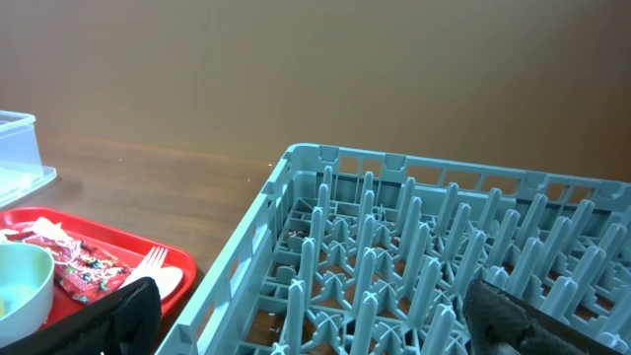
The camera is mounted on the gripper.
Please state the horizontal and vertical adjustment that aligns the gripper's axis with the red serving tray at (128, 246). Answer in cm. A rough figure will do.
22 cm left, 16 cm down.
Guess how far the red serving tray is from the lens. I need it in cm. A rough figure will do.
About 38 cm.
